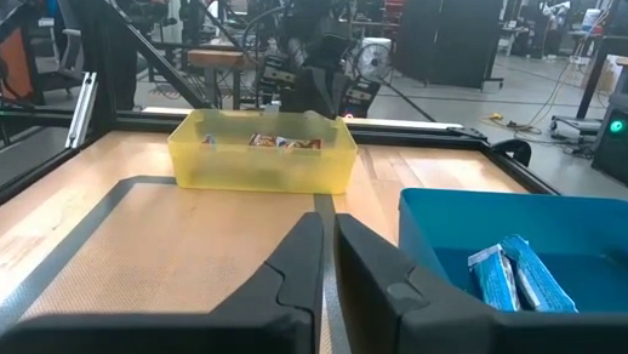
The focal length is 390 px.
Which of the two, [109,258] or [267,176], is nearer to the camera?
[109,258]

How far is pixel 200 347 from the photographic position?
0.110ft

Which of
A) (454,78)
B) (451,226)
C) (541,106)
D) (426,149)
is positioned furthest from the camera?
(454,78)

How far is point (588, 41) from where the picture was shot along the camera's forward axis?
3.93 meters

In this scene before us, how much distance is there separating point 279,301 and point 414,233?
0.32m

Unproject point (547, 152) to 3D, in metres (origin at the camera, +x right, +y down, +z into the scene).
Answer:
(2.066, -0.222, 3.573)

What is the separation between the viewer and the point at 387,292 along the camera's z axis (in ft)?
0.22

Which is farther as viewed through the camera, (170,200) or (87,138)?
(87,138)

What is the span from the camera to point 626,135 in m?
3.08

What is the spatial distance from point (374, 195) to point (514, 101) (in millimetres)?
4855

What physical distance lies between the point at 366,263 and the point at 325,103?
488mm

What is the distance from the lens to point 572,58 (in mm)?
4472

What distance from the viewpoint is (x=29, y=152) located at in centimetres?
58.3

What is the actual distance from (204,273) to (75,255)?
0.13 m

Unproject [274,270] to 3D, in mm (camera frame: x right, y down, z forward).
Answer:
(-7, 17, 72)

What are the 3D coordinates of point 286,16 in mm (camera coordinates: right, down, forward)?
(-39, -230, 555)

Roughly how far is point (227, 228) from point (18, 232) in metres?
0.22

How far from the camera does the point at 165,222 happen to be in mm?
445

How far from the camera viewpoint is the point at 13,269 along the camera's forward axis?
1.135ft

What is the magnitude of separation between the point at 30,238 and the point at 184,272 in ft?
0.58

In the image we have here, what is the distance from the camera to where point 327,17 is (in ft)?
1.78

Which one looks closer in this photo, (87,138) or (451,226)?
(451,226)

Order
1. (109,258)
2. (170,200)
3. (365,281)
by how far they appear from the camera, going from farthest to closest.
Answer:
(170,200) → (109,258) → (365,281)
